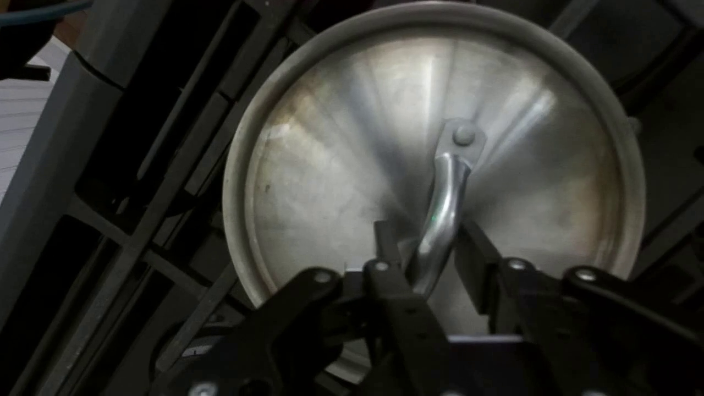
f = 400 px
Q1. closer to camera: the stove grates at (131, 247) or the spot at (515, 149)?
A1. The spot at (515, 149)

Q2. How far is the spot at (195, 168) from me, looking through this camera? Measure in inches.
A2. ~8.2 inches

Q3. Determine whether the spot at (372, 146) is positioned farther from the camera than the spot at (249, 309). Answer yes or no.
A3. No

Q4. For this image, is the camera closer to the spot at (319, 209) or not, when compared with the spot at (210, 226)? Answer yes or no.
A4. Yes

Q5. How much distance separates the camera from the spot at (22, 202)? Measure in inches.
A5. ~8.7 inches

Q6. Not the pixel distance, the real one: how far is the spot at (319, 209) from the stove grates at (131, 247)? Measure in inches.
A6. ~4.4 inches

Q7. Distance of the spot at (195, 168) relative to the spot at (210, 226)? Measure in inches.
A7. ~2.3 inches

